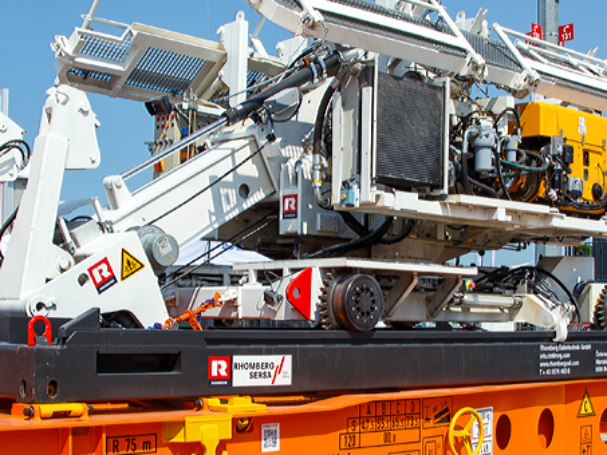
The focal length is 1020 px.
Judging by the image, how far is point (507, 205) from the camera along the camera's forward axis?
23.2 feet

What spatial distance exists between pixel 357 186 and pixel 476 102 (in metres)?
1.47

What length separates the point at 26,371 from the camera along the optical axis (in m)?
4.81

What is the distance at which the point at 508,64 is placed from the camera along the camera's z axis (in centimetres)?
738

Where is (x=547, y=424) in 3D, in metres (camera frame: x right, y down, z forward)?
(1.74, 1.41, 7.23)

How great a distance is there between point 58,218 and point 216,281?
2.11 meters

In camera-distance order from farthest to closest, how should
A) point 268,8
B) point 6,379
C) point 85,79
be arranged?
point 85,79 → point 268,8 → point 6,379

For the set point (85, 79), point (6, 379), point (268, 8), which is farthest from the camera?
point (85, 79)

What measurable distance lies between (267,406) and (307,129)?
2240mm

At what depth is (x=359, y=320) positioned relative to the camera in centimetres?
613

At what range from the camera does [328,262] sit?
6419 mm

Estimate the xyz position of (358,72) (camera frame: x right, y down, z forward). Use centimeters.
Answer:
(35, -100, 656)

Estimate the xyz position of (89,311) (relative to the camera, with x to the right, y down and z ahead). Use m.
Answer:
(-1.09, 0.43, 5.20)

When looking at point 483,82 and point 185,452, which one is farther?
point 483,82

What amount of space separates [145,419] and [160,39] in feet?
12.0

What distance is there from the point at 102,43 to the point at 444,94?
8.73 feet

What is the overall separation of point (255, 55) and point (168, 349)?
3.42m

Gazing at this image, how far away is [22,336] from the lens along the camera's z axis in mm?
5058

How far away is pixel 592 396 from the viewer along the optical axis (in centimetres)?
756

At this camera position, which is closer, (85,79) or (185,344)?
(185,344)

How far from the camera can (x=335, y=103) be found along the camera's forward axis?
6694 millimetres

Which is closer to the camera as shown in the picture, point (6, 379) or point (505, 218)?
point (6, 379)

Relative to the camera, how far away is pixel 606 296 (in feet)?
25.8
